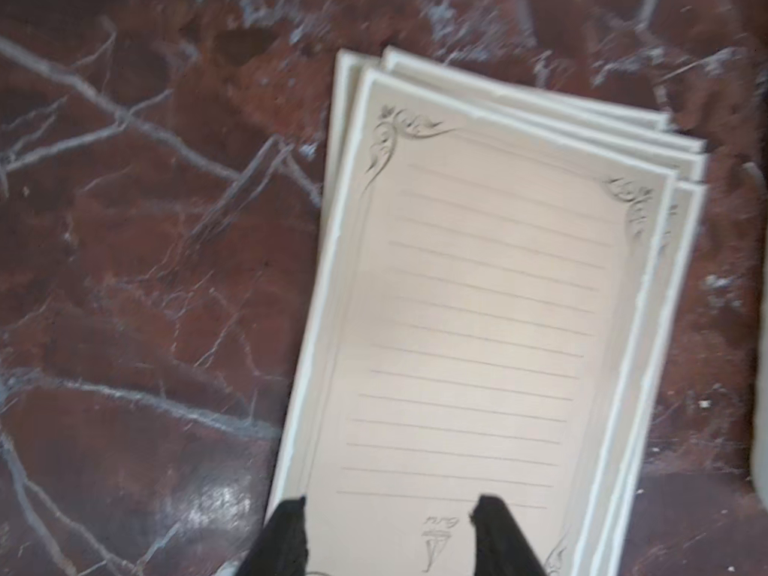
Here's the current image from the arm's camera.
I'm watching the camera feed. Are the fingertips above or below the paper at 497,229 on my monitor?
Below.

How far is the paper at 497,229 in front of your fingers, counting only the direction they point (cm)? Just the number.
17.3

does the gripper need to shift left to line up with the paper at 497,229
No.

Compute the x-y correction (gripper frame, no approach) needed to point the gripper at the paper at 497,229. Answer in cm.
5.5 right, 2.6 down

